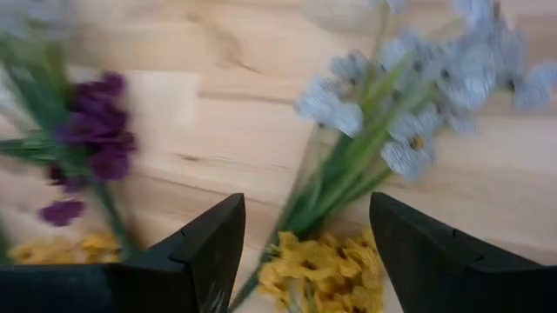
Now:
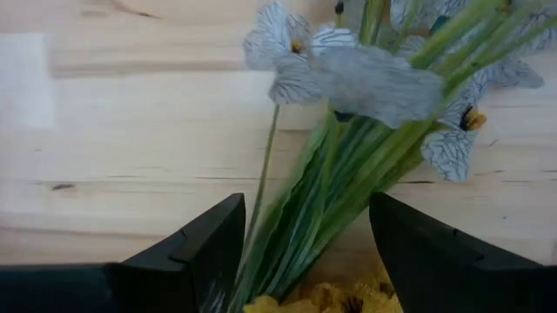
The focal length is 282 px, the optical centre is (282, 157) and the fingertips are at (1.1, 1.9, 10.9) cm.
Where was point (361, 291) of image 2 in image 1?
[349, 243]
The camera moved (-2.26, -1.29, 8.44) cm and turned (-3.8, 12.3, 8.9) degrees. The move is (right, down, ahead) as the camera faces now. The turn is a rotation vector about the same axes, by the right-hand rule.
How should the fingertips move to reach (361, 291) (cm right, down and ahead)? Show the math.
Same point in image 1: (349, 243)
Lens distortion: small
Corrected for the turn = (349, 243) rotated by (3.8, -12.3, -8.9) degrees = (297, 214)
Disparity in y = 214 - 291 = -77 px
Pixels from centre = 214 - 157 = 57 px
Depth = (focal length * move down - pixels from centre * move ahead) / disparity = (282 * (-1.29) - 57 * 8.44) / (-77) = (-363.78 - 481.08) / (-77) = -844.86 / (-77) = 11.0 cm
Right of the camera = (x - centre x) * depth / focal length = (361 - 282) * 11.0 / 282 = 3.1 cm
Down from the camera = (y - centre y) * depth / focal length = (291 - 157) * 11.0 / 282 = 5.2 cm
From the fingertips = (right, down, depth) - fingertips = (3.1, 5.2, 11.0) - (1.1, 1.9, 10.9) = (2.0, 3.3, 0.1) cm
Between the fingers? no
